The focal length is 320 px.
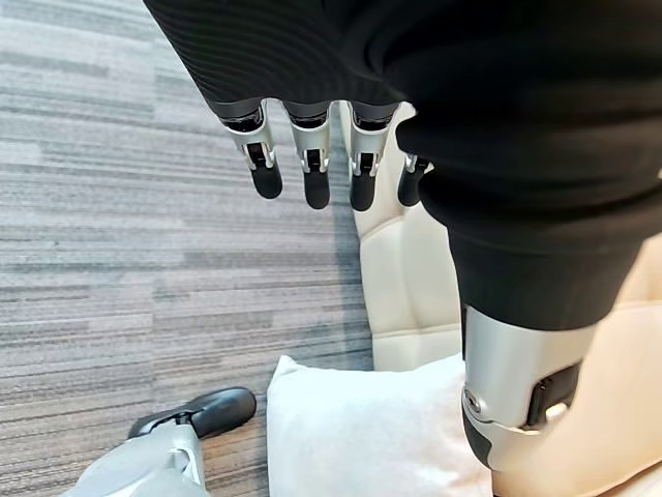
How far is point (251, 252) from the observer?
0.63 metres

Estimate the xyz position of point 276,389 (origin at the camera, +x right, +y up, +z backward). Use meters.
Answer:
(-0.102, -0.210, -0.549)

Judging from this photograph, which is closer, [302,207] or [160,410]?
[160,410]

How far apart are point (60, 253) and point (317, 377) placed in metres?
0.46

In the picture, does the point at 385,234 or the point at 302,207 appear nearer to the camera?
the point at 385,234

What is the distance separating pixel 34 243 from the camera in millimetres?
513

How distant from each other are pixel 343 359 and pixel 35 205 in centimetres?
59.8

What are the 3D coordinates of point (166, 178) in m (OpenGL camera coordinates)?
(-0.323, 0.167, -0.612)

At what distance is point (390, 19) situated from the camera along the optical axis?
0.04 meters

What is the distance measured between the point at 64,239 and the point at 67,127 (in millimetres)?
214

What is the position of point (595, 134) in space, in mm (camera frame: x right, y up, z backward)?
(32, 16, -40)

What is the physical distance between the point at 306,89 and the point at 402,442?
0.34m

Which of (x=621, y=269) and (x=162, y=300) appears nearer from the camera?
(x=621, y=269)

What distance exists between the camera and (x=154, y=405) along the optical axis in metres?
0.52

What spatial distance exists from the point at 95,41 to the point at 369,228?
25.85 inches

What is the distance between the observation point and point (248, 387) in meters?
0.57

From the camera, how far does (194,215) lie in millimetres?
612

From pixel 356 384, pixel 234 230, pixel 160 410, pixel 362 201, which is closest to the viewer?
pixel 362 201

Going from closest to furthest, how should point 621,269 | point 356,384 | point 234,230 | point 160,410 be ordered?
1. point 621,269
2. point 356,384
3. point 160,410
4. point 234,230

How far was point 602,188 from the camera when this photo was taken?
4.3cm

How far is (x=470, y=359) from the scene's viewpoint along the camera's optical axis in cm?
7.6

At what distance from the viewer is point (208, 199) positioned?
0.63 metres

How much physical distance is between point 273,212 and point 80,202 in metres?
0.33
